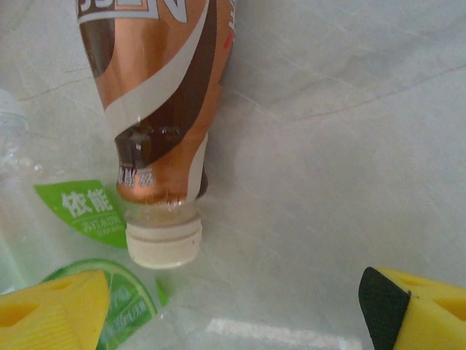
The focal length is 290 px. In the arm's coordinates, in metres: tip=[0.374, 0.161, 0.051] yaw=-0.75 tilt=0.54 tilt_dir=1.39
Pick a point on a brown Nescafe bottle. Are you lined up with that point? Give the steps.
Brown Nescafe bottle: at (157, 52)
Where the gripper would land: (260, 252)
Error right in the picture ~ -0.021 m
Error up in the picture ~ 0.074 m
Picture right, in the arm's axes = (cos(yaw), sin(yaw)) = (cos(-0.75), sin(-0.75)) = (0.732, -0.682)
Picture up, in the arm's axes = (-sin(yaw), cos(yaw)) = (0.682, 0.732)
Move = error right * picture right + error up * picture up = -0.021 * (0.732, -0.682) + 0.074 * (0.682, 0.732) = (0.035, 0.068) m
Target = tip + move = (0.374, 0.161) + (0.035, 0.068) = (0.409, 0.229) m
Distance to move = sqrt(0.035**2 + 0.068**2) = 0.076 m
Lined up (within 0.02 m)? 0.076 >= 0.02, so no
